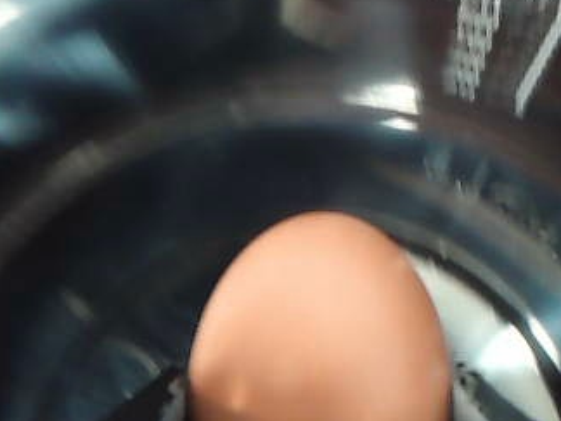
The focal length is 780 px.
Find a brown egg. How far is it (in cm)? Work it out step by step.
Pixel: (321, 362)
Edge pixels: (191, 397), (449, 397)
Span in the image = 449 − 191 = 258 px
True span ≈ 3.9 cm
Depth = focal length × true span / span in the image = 780 × 3.9 / 258 = 11.8 cm
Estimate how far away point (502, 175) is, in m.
0.17
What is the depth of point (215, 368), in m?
0.11
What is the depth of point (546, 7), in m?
0.14
